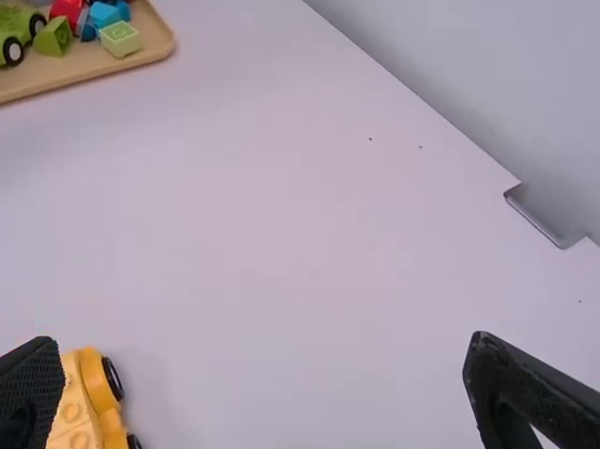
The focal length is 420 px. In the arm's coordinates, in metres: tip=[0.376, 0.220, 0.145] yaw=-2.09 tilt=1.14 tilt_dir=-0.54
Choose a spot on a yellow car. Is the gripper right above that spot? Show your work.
Yellow car: pixel (88, 429)
Where the gripper would land: below the image
Error right in the image ≈ -0.083 m
Error up in the image ≈ 0.012 m
Image right, in the arm's axes = (cos(yaw), sin(yaw)) = (cos(-2.09), sin(-2.09)) = (-0.496, -0.868)
Image up, in the arm's axes = (-sin(yaw), cos(yaw)) = (0.868, -0.496)
Move = error right × image right + error up × image up = -0.083 × (-0.496, -0.868) + 0.012 × (0.868, -0.496) = (0.052, 0.066) m
New position = tip + move = (0.376, 0.220) + (0.052, 0.066) = (0.428, 0.286) m
Length of the move = √(0.052² + 0.066²) = 0.084 m
Lined up (within 0.02 m)? 0.084 ≥ 0.02, so no
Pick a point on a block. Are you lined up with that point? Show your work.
Block: pixel (121, 39)
Where the gripper would land: below the image
Error right in the image ≈ -0.144 m
Error up in the image ≈ 0.390 m
Image right, in the arm's axes = (cos(yaw), sin(yaw)) = (cos(-2.09), sin(-2.09)) = (-0.496, -0.868)
Image up, in the arm's axes = (-sin(yaw), cos(yaw)) = (0.868, -0.496)
Move = error right × image right + error up × image up = -0.144 × (-0.496, -0.868) + 0.390 × (0.868, -0.496) = (0.410, -0.068) m
New position = tip + move = (0.376, 0.220) + (0.410, -0.068) = (0.786, 0.152) m
Length of the move = √(0.410² + (-0.068)²) = 0.416 m
Lined up (within 0.02 m)? 0.416 ≥ 0.02, so no
